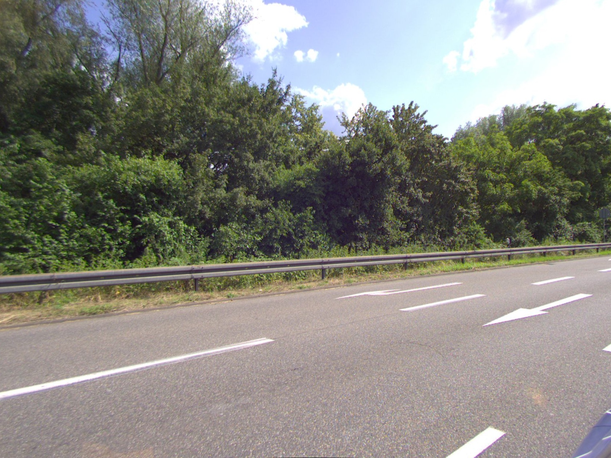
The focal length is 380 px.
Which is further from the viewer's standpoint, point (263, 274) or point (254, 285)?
point (263, 274)

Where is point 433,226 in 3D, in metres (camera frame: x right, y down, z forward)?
(7.27, -0.16, 21.30)

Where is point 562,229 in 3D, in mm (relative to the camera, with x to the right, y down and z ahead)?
(21036, 2, 30538)

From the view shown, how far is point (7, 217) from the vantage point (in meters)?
9.98

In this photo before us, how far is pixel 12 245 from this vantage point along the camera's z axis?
9.86m

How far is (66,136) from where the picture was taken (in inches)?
762

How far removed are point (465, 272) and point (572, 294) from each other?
5861 mm

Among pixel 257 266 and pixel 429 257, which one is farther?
pixel 429 257

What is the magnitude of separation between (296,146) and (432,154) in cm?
792

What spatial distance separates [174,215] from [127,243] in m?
2.11

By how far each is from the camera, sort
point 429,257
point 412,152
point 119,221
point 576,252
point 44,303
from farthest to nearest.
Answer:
point 576,252
point 412,152
point 429,257
point 119,221
point 44,303

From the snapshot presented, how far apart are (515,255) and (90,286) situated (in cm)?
1983

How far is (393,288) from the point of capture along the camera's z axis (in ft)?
34.0

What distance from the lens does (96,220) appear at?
11.4 meters

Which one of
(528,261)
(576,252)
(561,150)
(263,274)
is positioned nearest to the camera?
(263,274)

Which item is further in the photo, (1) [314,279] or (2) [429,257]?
(2) [429,257]

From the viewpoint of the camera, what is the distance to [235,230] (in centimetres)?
1421

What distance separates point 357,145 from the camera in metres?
17.1

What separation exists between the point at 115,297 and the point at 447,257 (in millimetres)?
11986

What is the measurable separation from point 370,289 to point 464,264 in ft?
23.6

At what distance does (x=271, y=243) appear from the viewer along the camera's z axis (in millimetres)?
14164

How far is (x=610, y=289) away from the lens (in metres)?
9.58

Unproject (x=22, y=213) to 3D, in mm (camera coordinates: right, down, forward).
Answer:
(-7462, -410, 10189)
